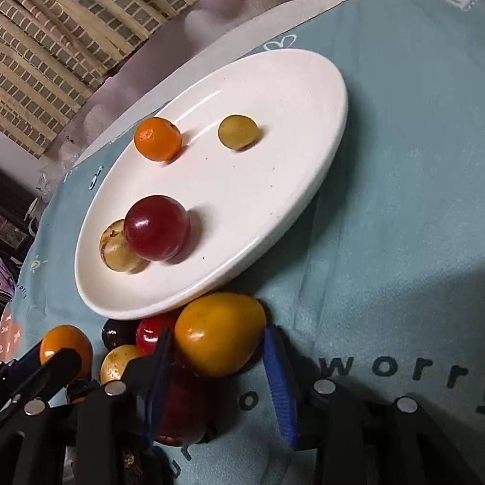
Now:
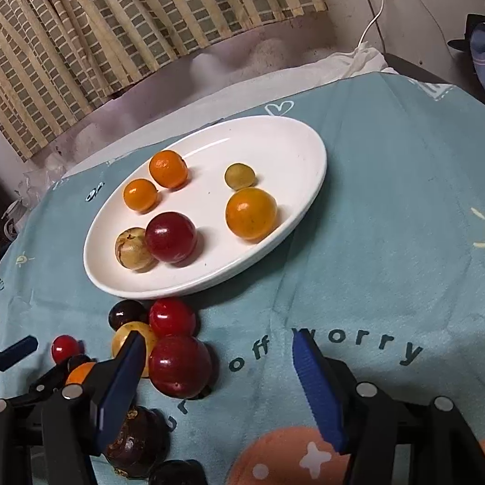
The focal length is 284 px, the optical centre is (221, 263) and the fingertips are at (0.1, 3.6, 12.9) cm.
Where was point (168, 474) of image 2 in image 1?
out of view
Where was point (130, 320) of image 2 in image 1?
[121, 342]
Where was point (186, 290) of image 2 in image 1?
[180, 302]
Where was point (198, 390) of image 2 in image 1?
[196, 439]
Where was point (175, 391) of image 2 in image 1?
[167, 442]
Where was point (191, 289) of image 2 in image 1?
[186, 299]
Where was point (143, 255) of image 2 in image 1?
[129, 254]
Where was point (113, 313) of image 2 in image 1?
[105, 330]
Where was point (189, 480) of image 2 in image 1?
out of view
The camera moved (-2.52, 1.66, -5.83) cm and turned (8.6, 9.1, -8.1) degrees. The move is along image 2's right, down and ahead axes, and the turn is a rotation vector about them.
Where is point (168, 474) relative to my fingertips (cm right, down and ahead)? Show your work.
In image 1: out of view, so can't triangulate
Depth ≈ 11.4 cm
Right of the camera ≈ -2.7 cm
Down from the camera ≈ 10.9 cm
Offset = (right, down, depth) - fingertips = (-2.7, 10.9, 11.4) - (0.1, 3.6, 12.9) = (-2.8, 7.3, -1.5) cm
Between the fingers? no
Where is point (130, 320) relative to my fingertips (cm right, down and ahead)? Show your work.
In image 1: (121, 342)
Lens distortion: small
Corrected for the turn = (121, 342) rotated by (-8.6, -9.1, 8.1) degrees = (44, 378)
Shift in x = 44 - 130 = -86 px
Pixels from centre = 44 - 221 = -177 px
Depth = (focal length · move right - pixels from centre · move ahead) / shift = (284 · (-2.52) - (-177) · (-5.83)) / (-86) = (-715.68 - 1031.91) / (-86) = -1747.59 / (-86) = 20.3 cm
Right of the camera ≈ -6.8 cm
Down from the camera ≈ 4.3 cm
Offset = (right, down, depth) - fingertips = (-6.8, 4.3, 20.3) - (0.1, 3.6, 12.9) = (-6.9, 0.7, 7.4) cm
Between the fingers? no
